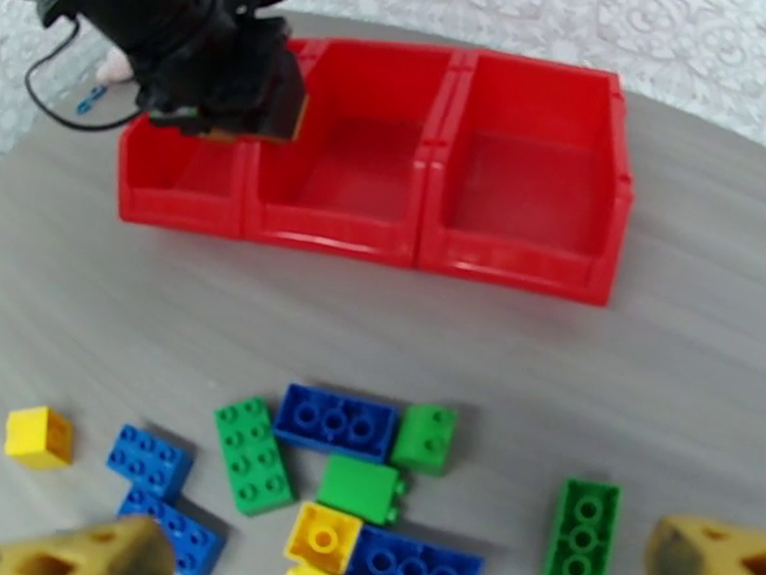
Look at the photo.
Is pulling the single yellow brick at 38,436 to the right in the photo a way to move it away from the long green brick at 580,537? no
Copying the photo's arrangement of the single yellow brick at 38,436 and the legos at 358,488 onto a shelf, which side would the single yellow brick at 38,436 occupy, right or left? left
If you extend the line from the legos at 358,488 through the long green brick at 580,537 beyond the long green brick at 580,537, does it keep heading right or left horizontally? right
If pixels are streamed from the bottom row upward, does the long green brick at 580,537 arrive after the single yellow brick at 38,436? no
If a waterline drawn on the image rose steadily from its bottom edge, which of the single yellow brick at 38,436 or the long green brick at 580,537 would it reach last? the single yellow brick
